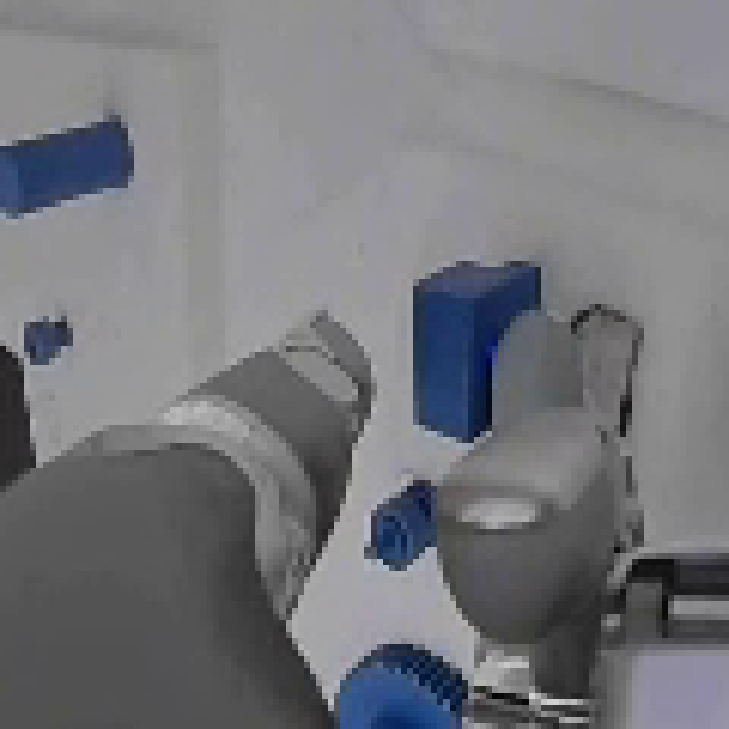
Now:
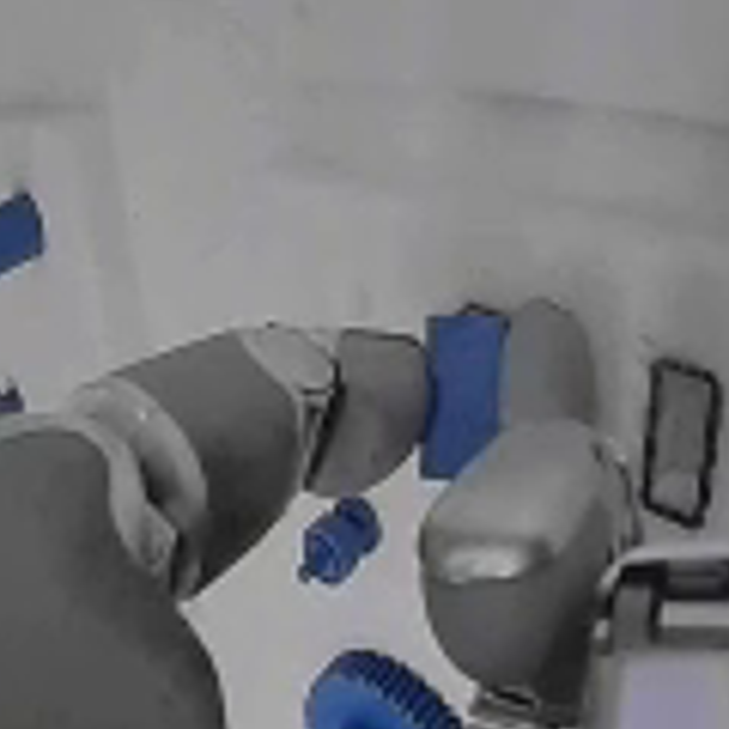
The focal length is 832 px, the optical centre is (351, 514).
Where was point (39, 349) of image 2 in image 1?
[104, 283]
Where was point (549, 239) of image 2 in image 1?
[690, 253]
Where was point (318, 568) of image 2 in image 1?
[384, 549]
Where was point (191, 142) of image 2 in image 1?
[313, 97]
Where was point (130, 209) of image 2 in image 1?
[230, 155]
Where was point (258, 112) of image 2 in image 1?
[394, 78]
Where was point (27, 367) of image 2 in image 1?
[83, 300]
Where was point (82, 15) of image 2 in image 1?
out of view
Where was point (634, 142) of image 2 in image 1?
out of view
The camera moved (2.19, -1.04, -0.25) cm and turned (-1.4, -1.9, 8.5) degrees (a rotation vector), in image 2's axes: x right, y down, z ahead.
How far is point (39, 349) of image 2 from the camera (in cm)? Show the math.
In image 1: (104, 283)
Lens distortion: too large to triangulate
Estimated depth ≈ 25.2 cm
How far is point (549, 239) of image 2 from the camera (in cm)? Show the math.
In image 1: (690, 253)
Lens distortion: too large to triangulate
Estimated depth ≈ 12.5 cm
